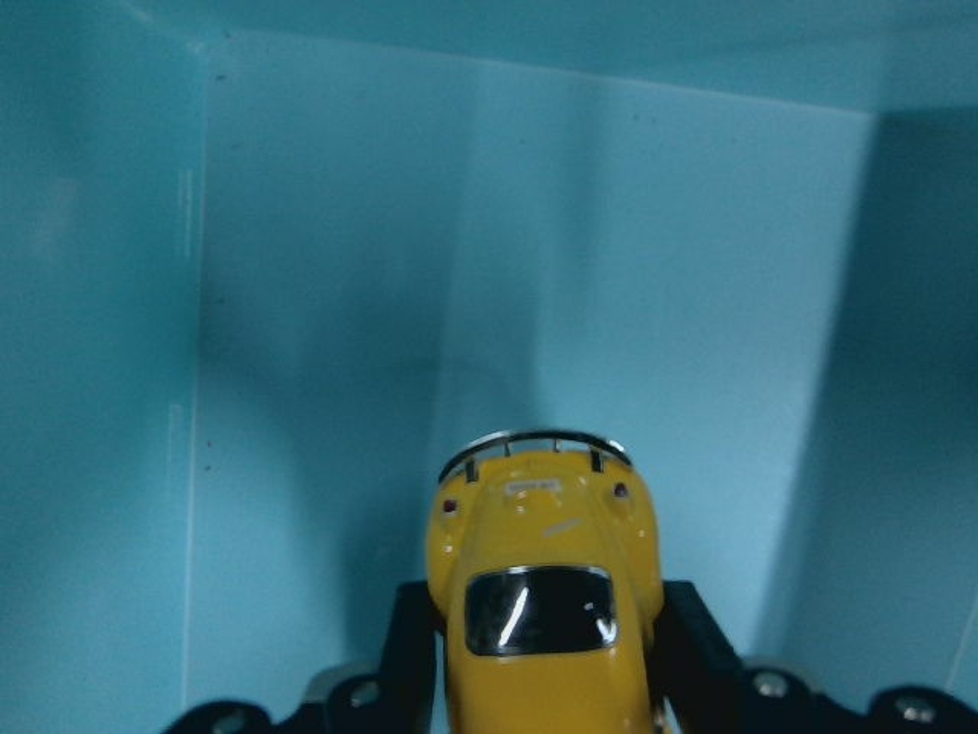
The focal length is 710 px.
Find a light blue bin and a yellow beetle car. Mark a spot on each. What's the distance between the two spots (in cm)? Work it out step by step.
Light blue bin: at (321, 243), depth ≈ 17.8 cm
Yellow beetle car: at (544, 580), depth ≈ 12.2 cm
Difference across the image ≈ 8.5 cm
Depth difference = 17.8 - 12.2 = 5.6 cm
Distance = √(difference across the image² + depth difference²) = √(8.5² + 5.6²) = 10.2 cm
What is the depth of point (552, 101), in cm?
16.8
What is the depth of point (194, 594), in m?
0.20
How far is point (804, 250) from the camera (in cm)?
17.4
